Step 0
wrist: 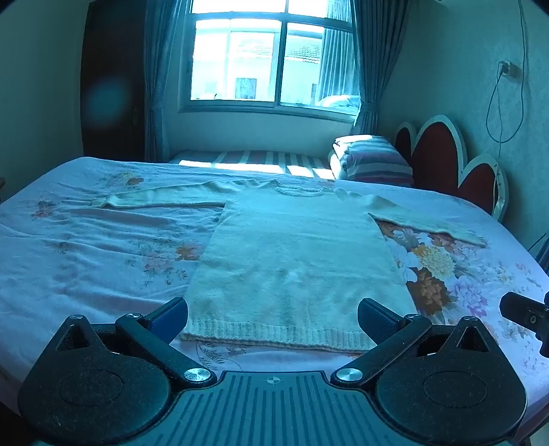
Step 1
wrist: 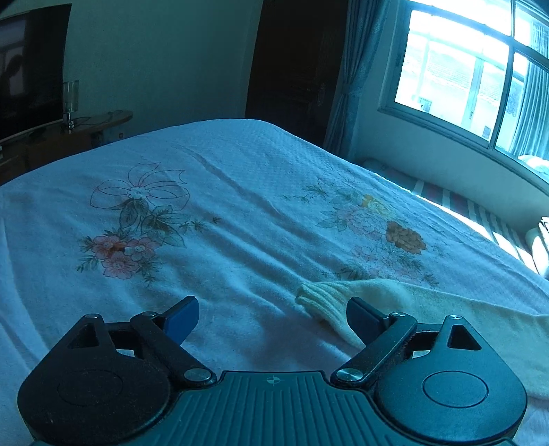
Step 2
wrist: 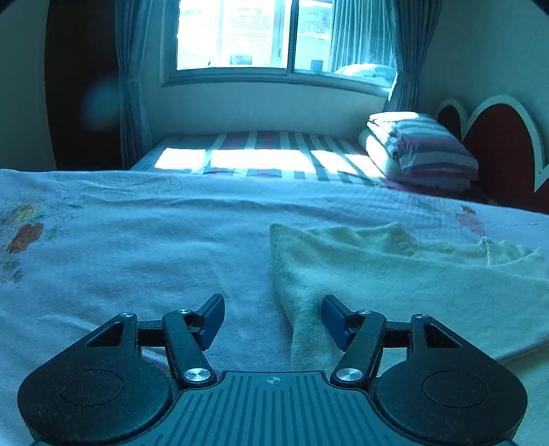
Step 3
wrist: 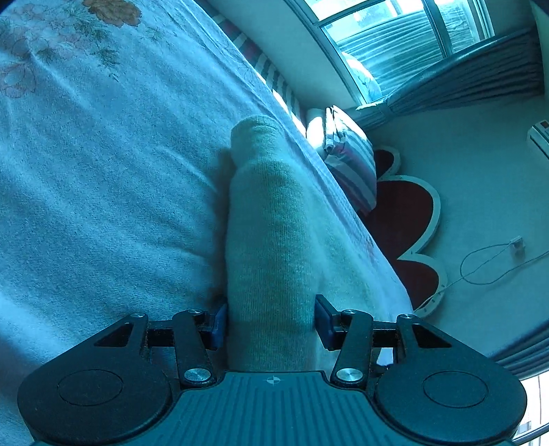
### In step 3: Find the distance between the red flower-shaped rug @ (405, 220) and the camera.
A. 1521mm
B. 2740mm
A

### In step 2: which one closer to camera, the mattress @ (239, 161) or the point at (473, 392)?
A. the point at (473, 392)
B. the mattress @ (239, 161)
A

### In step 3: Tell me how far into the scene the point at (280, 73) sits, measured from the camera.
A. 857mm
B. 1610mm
B

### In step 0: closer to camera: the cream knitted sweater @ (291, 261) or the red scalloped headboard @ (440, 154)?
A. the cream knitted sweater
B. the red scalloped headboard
A

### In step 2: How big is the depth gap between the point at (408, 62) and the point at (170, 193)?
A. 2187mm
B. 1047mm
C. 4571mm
B

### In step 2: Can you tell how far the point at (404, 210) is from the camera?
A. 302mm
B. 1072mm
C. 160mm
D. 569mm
A

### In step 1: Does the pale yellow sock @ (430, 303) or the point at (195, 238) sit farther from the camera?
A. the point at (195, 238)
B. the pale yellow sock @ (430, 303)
A

